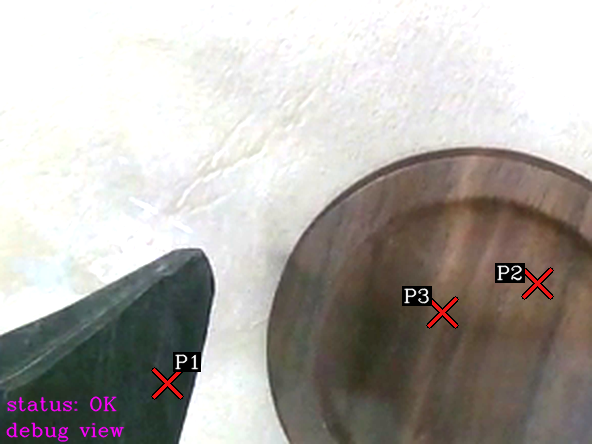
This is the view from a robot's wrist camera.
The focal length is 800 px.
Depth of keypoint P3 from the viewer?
7 in
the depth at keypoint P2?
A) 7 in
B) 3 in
A
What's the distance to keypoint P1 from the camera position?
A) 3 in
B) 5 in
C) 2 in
B
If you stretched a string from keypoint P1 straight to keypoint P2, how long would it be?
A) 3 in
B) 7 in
A
